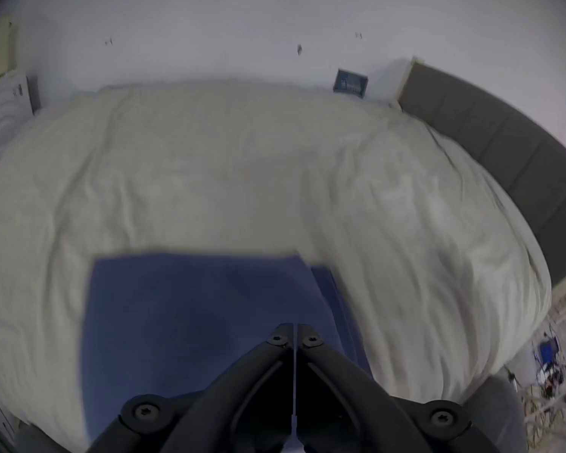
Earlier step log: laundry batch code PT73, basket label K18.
Input: Depth reading at the spot at pixel (x=470, y=128)?
Output: 20 inches
Input: How far is the spot at pixel (x=470, y=128) to the spot at (x=191, y=315)?
Output: 36 inches
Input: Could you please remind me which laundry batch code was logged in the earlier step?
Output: PT73
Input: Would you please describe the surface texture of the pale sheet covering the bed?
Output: Wrinkled and creased
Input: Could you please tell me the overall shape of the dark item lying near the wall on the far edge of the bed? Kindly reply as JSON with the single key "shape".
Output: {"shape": "rectangular"}
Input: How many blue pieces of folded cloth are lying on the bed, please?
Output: One
